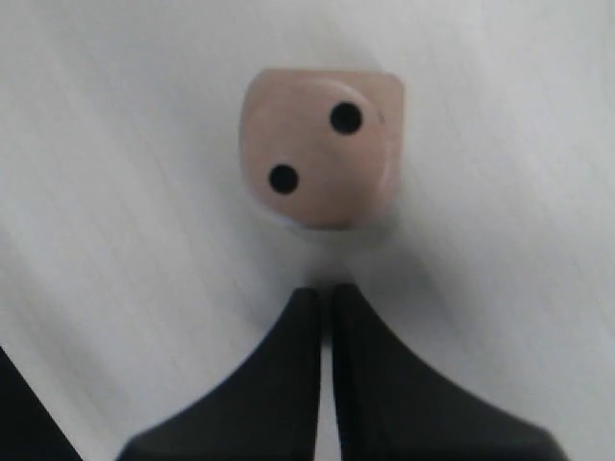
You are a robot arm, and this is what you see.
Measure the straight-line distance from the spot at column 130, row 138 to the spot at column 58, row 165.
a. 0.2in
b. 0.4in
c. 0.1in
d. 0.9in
d
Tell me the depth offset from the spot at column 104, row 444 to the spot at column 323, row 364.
-0.8in
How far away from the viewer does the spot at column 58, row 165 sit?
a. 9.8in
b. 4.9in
b
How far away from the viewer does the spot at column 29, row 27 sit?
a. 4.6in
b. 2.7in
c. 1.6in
a
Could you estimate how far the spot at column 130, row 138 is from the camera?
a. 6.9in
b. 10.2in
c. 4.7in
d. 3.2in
c
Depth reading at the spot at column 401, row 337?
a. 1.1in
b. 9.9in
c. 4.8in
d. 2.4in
c
